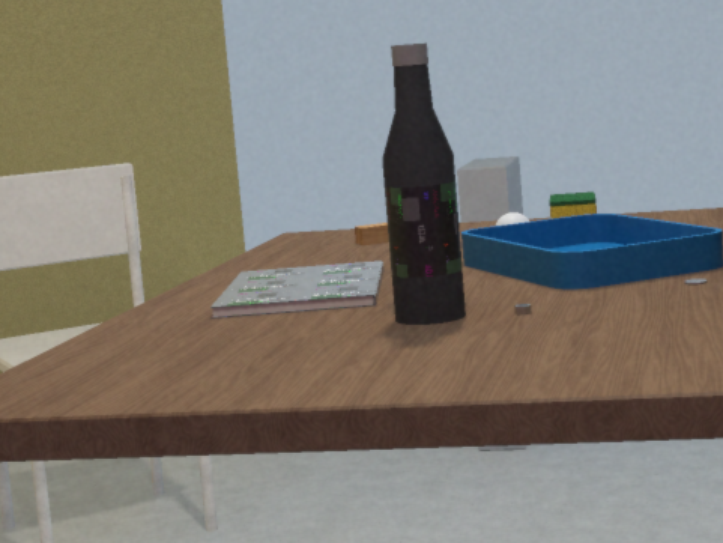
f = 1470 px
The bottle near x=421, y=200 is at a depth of 1.2 meters.
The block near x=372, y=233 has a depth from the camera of 1.8 meters.
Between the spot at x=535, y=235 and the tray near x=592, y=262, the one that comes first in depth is the tray near x=592, y=262.
